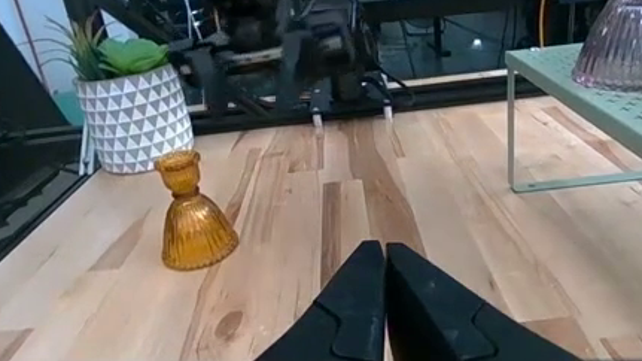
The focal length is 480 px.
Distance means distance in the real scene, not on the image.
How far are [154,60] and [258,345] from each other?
0.444 metres

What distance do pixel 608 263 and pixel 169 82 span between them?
0.561 metres

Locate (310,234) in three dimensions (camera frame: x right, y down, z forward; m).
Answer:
(-0.009, 0.052, 0.462)

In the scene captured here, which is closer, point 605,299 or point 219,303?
point 605,299

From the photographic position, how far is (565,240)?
1.296 ft

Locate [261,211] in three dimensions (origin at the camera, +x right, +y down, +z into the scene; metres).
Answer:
(-0.062, 0.033, 0.520)

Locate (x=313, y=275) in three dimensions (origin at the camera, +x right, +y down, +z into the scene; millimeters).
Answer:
(-5, 79, 404)

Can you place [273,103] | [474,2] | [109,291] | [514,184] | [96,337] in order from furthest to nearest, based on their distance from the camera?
[474,2] → [273,103] → [514,184] → [109,291] → [96,337]

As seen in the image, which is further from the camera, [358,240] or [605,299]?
[358,240]

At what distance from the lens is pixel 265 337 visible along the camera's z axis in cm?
34.4

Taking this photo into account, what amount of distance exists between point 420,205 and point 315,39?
0.628ft

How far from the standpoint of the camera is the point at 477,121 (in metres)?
0.684

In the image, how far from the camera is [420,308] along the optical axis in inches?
2.88

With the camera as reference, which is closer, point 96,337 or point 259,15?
point 96,337

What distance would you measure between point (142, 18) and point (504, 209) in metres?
0.578

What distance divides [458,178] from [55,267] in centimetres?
41.4

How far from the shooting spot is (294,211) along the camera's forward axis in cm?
51.0

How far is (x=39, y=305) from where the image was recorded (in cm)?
41.8

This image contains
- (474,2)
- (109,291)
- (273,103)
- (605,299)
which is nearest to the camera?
(605,299)

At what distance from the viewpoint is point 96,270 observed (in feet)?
1.494

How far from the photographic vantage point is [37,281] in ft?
1.487

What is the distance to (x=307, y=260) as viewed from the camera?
16.66 inches

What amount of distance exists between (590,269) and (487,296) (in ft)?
0.286
